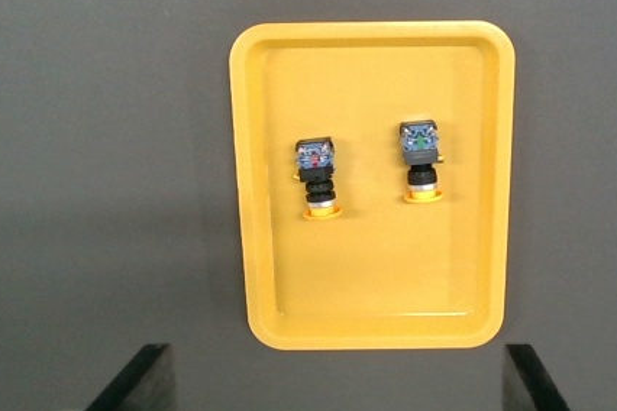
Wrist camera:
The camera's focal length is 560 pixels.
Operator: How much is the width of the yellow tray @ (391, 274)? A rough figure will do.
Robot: Around 10 in across.
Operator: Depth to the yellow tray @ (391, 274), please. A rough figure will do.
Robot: 23 in or so.
